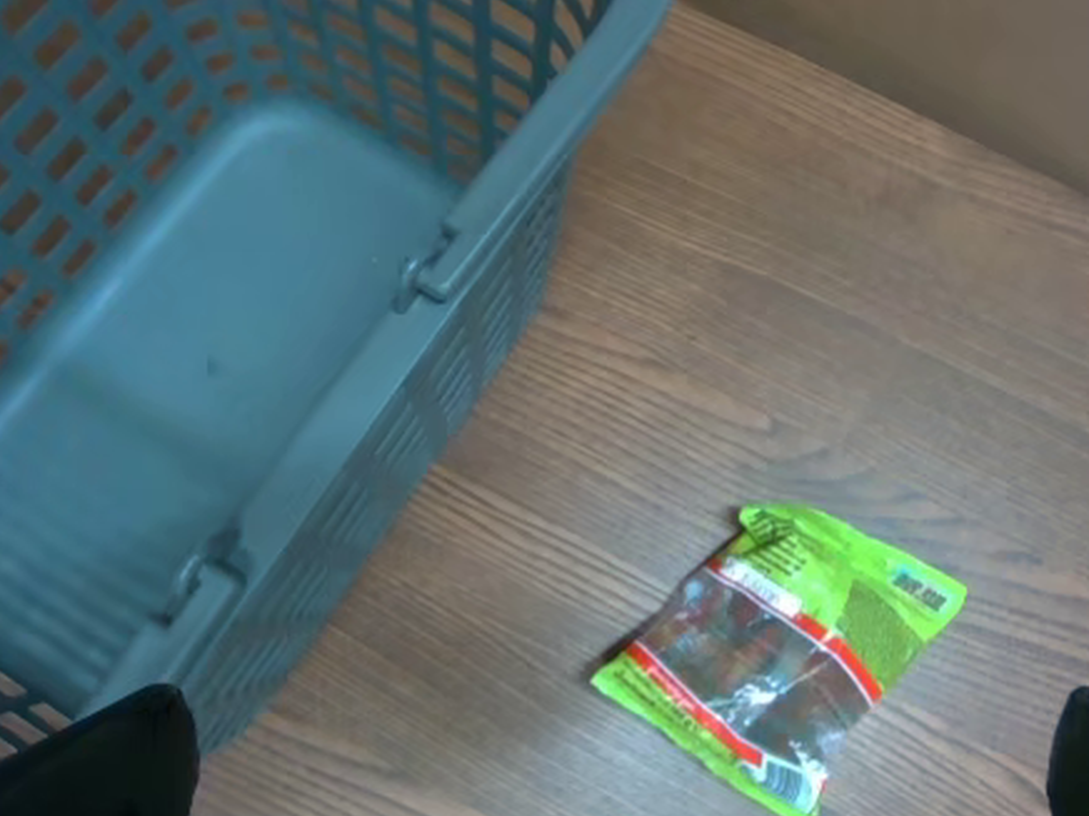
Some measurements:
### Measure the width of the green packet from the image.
120 mm

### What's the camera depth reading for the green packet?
443 mm

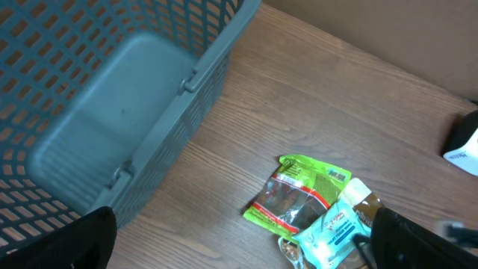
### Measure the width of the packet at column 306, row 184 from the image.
114 mm

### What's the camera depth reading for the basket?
502 mm

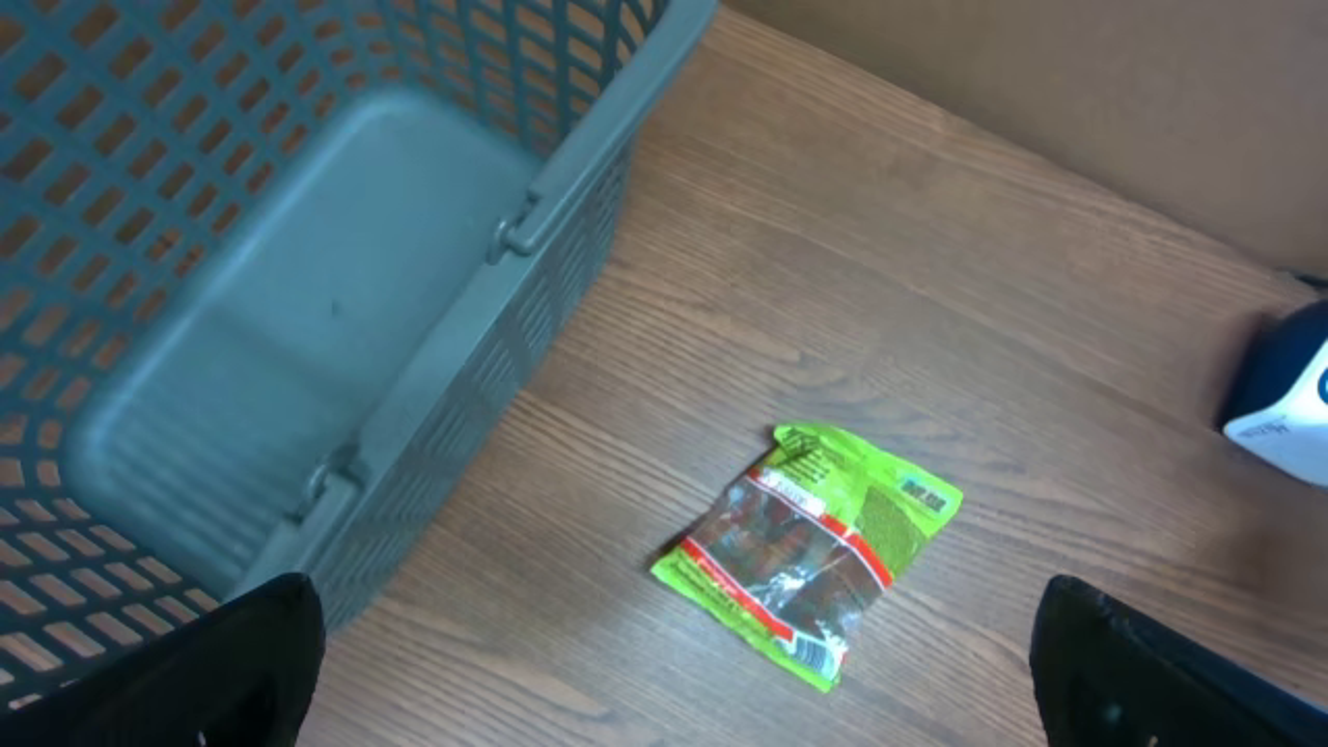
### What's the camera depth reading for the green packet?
443 mm

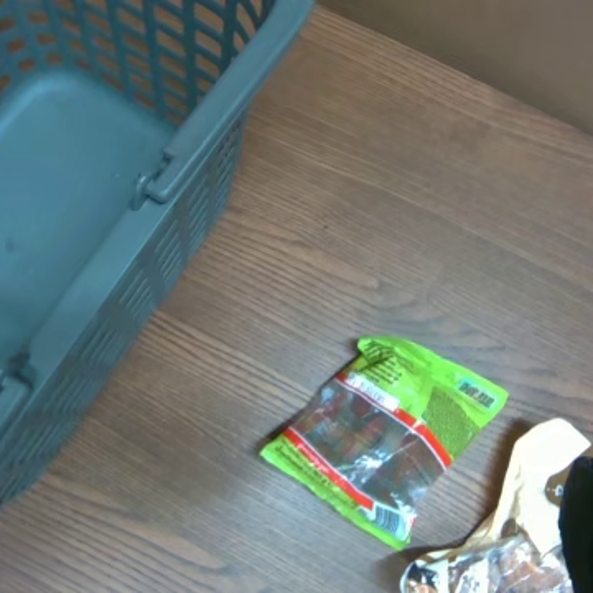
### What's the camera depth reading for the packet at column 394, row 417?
443 mm

